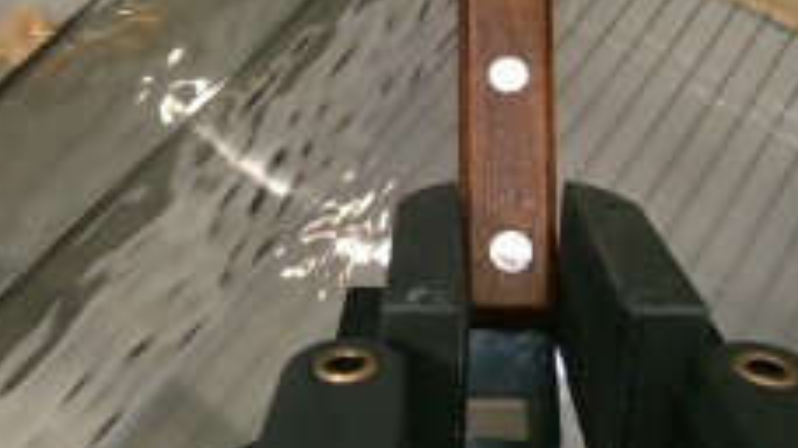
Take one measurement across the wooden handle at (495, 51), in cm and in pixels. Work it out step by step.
Actual size ~ 1.1 cm
Edge pixels: (462, 52), (549, 51)
Size in the image = sqrt((549 - 462)**2 + (52 - 51)**2) = 87 px
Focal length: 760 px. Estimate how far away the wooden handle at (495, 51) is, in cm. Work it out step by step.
Distance = focal length * actual size / size in the image = 760 * 1.1 / 87 = 9.6 cm
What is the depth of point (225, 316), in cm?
21.0
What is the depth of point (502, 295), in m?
0.088
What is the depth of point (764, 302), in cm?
20.9
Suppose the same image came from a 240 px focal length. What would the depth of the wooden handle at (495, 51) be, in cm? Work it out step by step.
Distance = focal length * actual size / size in the image = 240 * 1.1 / 87 = 3.0 cm
